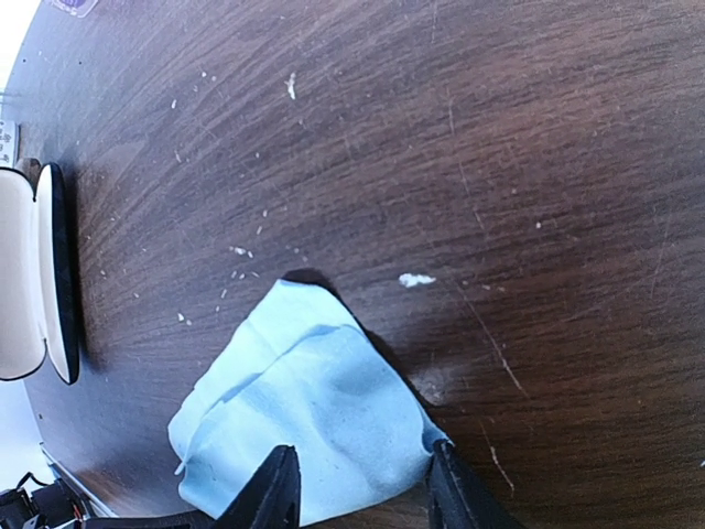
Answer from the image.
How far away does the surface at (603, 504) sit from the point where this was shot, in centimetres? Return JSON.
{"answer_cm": 7.0}
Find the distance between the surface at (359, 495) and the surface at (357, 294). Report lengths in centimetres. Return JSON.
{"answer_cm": 6.3}
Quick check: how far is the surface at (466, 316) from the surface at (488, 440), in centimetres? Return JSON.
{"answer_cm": 3.4}
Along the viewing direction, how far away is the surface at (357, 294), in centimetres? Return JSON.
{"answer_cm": 10.1}
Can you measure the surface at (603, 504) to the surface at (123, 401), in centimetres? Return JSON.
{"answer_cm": 24.4}
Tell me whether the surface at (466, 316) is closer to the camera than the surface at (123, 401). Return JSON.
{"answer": true}
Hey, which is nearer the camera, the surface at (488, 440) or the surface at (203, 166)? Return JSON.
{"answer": "surface at (488, 440)"}
